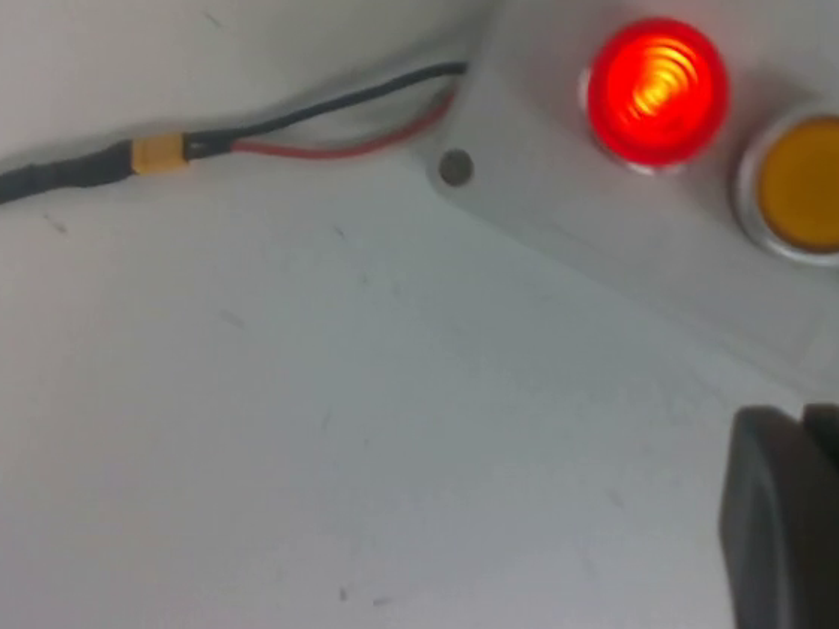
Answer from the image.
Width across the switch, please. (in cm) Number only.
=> 2.8
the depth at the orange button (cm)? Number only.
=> 18.4
